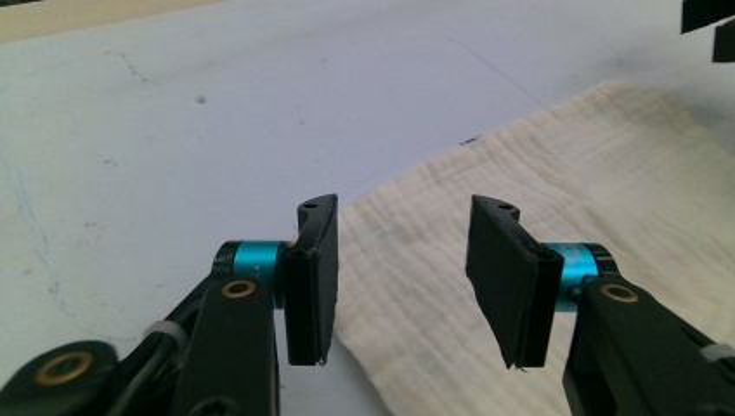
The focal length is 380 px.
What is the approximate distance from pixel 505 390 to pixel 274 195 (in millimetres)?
131

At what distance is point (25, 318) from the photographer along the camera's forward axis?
13.5 centimetres

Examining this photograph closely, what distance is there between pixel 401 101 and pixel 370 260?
0.12m

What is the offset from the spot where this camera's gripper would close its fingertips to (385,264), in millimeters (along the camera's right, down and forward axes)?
(-2, 18, 56)

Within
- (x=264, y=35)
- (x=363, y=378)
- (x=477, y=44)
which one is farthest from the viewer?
(x=477, y=44)

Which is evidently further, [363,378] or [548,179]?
[548,179]

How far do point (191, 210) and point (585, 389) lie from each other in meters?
0.16

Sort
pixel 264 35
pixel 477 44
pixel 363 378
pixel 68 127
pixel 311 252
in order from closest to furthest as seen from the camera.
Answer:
pixel 311 252 → pixel 363 378 → pixel 68 127 → pixel 264 35 → pixel 477 44

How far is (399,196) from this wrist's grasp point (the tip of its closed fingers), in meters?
0.08

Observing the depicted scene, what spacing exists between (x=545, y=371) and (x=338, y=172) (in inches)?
5.12

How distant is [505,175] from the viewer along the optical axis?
21.4 cm

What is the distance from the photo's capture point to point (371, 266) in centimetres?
16.8

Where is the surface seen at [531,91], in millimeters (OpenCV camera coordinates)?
(116, -84, 267)

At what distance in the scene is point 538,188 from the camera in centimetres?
21.2

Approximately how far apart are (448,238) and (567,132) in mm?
128

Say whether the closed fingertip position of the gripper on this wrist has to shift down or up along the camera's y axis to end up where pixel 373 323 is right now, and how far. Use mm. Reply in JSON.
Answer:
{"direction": "down", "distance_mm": 39}

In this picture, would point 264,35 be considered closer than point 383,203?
No

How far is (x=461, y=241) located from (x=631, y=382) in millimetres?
133

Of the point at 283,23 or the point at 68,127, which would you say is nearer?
the point at 68,127

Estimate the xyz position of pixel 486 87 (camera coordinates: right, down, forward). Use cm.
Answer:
(8.2, -8.4, 26.0)

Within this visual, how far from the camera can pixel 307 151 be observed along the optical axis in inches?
7.92

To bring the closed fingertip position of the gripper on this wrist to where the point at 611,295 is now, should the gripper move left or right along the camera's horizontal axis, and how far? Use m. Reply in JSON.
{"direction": "right", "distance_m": 0.034}

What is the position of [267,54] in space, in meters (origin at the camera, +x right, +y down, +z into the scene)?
(-0.065, -0.100, 0.244)

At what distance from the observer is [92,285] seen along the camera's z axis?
145mm

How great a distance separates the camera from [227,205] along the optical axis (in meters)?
0.17

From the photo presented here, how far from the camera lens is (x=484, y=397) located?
0.470ft

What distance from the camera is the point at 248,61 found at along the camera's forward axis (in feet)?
0.78
